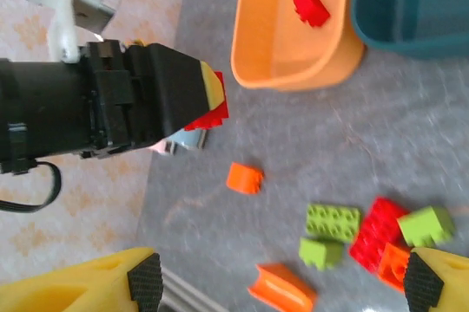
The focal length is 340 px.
**Question:** Is the claw hovering to the left of the orange lego brick @ column 244, row 178?
**Answer:** no

**Question:** Seen from the wrist camera, is moving the teal container @ column 406, row 13 toward the light orange tub @ column 282, row 54 a move to the right or to the left?
**Answer:** left

**Question:** To bring the light orange tub @ column 282, row 54 over to the orange lego brick @ column 244, row 178, does the robot need to move it down or up in the image?
**Answer:** down

**Question:** To get to the teal container @ column 406, row 13, does the orange lego brick @ column 244, row 178 need to travel up or down in the frame?
**Answer:** up

